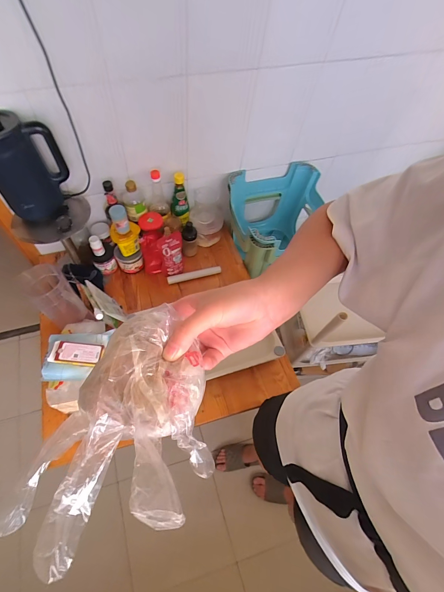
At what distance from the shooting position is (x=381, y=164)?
1287 mm

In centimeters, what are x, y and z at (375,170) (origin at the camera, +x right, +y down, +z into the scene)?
(63.7, -52.0, 129.8)

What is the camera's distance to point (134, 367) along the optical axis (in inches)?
7.57

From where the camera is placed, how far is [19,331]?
136.7 cm

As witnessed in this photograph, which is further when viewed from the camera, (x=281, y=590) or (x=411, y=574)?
(x=281, y=590)

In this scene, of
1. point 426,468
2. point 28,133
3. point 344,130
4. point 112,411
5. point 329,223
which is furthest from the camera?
point 344,130

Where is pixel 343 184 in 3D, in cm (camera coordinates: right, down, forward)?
(51.7, -47.1, 131.3)

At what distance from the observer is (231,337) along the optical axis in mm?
280

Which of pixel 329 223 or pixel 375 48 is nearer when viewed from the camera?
pixel 329 223

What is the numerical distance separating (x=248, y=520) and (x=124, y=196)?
1.386 meters

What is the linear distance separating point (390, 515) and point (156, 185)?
100.4cm

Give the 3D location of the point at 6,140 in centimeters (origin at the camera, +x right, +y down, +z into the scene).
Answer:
(-50.6, -35.7, 63.5)

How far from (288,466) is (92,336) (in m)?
0.597

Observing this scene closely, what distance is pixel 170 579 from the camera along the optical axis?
959 mm

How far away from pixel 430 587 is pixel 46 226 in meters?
1.021

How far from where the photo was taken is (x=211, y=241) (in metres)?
1.122

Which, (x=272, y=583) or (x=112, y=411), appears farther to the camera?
(x=272, y=583)

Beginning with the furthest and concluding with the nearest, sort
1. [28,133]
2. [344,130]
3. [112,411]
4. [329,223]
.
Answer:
1. [344,130]
2. [28,133]
3. [329,223]
4. [112,411]

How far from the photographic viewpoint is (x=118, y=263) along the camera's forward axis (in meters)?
0.986

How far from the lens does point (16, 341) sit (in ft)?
4.418

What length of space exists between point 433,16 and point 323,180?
0.486 meters

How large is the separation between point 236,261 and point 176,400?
0.930 meters

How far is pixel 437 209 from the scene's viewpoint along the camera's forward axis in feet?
0.817
